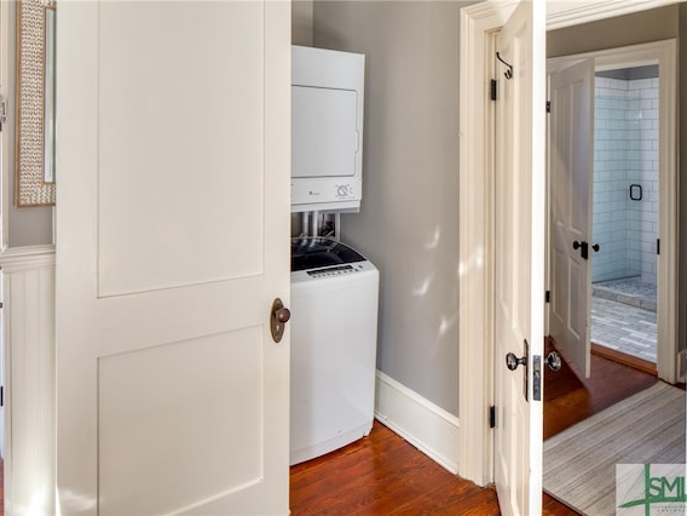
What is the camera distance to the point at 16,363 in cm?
154

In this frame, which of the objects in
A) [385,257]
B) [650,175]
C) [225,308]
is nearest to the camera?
[225,308]

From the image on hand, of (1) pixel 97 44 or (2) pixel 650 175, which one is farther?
(2) pixel 650 175

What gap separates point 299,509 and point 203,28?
1.85 meters

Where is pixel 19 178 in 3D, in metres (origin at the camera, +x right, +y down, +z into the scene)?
(-1.01, -0.25, 1.62)

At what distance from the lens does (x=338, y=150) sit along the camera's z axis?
2.58 metres

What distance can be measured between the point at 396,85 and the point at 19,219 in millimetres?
1783

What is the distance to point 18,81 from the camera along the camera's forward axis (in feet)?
5.37

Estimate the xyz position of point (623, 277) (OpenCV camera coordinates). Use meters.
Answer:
(3.44, 0.25, 6.19)

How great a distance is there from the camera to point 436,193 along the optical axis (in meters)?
2.38

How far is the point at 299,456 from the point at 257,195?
136 centimetres

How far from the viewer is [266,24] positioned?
1692 mm

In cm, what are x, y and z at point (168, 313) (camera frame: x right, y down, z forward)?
(-55, 17, 160)

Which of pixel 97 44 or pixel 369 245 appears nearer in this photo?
pixel 97 44

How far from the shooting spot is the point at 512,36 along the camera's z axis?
169 centimetres

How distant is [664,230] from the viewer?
336 centimetres

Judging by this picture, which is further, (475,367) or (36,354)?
(475,367)

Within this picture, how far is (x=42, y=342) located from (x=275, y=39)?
1212 millimetres

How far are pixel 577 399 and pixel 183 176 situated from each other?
2781mm

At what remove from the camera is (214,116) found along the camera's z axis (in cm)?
162

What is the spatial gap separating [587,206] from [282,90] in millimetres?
2543

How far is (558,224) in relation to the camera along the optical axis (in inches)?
153

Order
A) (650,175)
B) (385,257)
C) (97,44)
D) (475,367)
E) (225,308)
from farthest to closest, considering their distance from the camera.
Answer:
(650,175)
(385,257)
(475,367)
(225,308)
(97,44)
